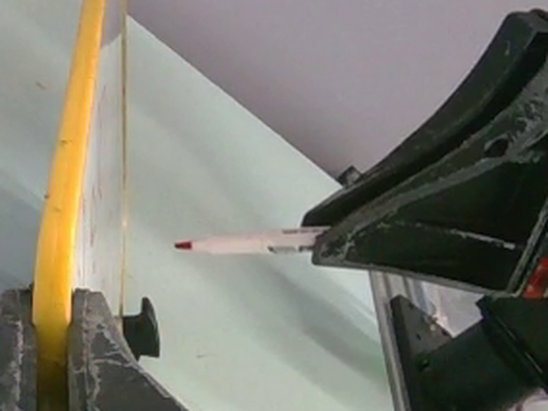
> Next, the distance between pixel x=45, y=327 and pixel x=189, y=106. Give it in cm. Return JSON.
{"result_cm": 61.5}
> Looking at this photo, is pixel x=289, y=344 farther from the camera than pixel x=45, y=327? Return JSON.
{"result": true}
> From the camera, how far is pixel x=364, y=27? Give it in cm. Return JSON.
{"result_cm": 82.1}
